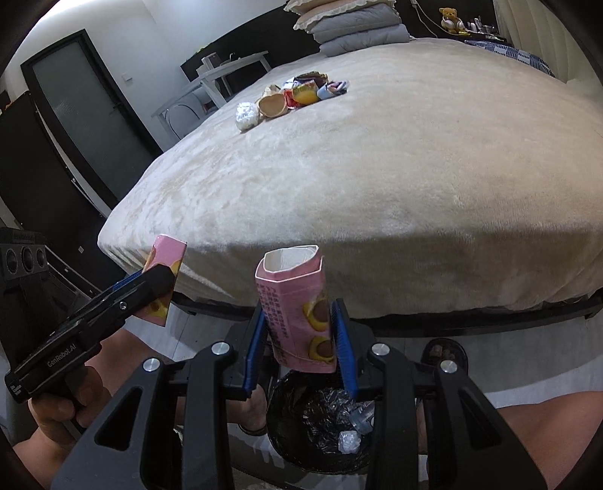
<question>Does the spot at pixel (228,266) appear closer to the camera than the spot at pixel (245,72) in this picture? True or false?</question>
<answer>true</answer>
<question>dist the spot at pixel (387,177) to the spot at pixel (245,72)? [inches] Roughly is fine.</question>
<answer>89 in</answer>
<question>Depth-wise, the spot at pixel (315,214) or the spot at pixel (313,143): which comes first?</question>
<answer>the spot at pixel (315,214)</answer>
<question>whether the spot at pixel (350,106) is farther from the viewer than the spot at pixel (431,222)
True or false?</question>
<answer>true</answer>
